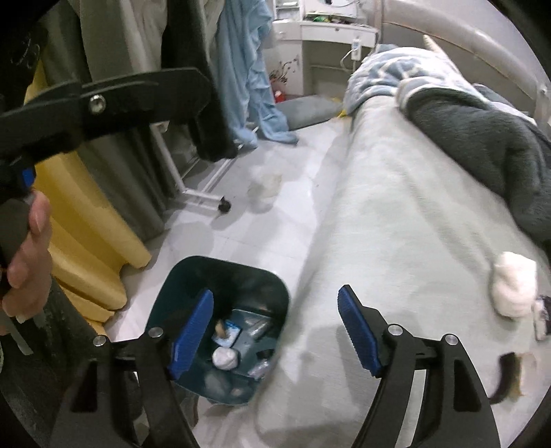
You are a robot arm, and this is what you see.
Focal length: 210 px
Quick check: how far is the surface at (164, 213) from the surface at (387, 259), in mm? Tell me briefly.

Around 890 millimetres.

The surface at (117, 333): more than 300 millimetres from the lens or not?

yes

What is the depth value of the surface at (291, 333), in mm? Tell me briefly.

That's 172 millimetres.

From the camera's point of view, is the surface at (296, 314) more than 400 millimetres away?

no

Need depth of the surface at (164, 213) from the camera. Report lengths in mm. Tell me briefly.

830 millimetres, roughly.

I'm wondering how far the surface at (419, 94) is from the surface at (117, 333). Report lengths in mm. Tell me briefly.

Around 1058 millimetres, point to point.

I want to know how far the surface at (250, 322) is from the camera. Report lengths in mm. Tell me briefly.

The depth is 540 millimetres.

